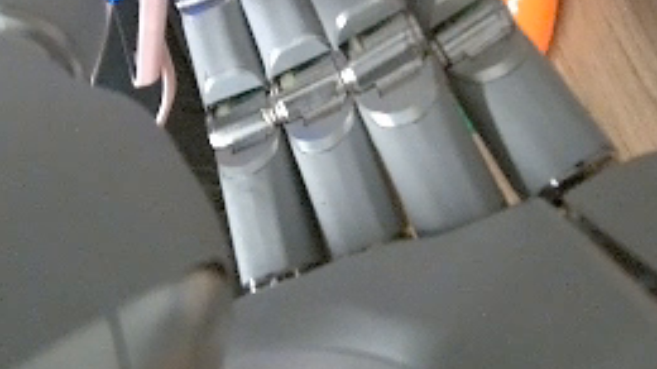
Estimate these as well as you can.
the spot at (448, 163) or the spot at (567, 39) in front: spot at (448, 163)
the spot at (360, 218) distance to camera (centimeters): 9.7
the spot at (534, 21) depth estimate (centimeters): 23.0
distance between the spot at (448, 163) and the spot at (567, 39) (centimeters): 18.5
camera range to the spot at (284, 82) (centimeters): 10.3
d(the spot at (536, 102), the spot at (284, 82)) (centimeters): 4.3
